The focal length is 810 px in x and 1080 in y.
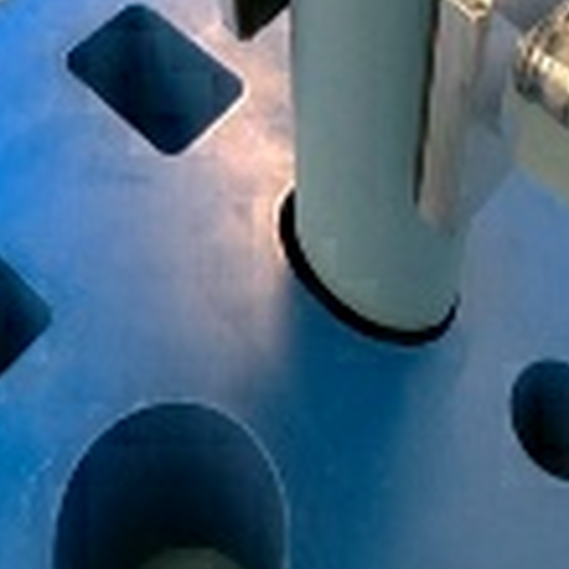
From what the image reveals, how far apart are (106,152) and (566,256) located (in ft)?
0.372

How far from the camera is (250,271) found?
0.184 m

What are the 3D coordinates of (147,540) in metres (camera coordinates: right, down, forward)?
(-0.032, 0.045, 0.195)

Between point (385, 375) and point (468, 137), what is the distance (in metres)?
0.056

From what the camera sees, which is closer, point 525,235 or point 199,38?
point 525,235

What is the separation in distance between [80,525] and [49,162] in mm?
68

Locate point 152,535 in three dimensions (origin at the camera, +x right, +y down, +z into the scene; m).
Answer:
(-0.031, 0.045, 0.195)

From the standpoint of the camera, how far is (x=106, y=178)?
196mm

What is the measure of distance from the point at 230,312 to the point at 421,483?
50 millimetres

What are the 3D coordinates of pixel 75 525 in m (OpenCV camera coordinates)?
(-0.042, 0.036, 0.164)

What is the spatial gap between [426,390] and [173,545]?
7.3 centimetres

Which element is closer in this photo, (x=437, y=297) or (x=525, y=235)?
(x=437, y=297)

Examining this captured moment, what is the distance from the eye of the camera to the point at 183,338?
17.5 centimetres

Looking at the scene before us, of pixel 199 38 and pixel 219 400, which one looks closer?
pixel 219 400

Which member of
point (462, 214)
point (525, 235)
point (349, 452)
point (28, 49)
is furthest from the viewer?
point (28, 49)

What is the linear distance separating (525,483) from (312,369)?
47 mm

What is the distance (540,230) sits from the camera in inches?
7.63

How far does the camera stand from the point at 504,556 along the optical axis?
154 mm

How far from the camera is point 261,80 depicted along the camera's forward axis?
21.5cm

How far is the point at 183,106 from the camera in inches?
9.33

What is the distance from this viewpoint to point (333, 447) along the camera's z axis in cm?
16.4

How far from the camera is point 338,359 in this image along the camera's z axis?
17.4 cm

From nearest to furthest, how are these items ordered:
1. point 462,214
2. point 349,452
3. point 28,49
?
point 462,214 → point 349,452 → point 28,49
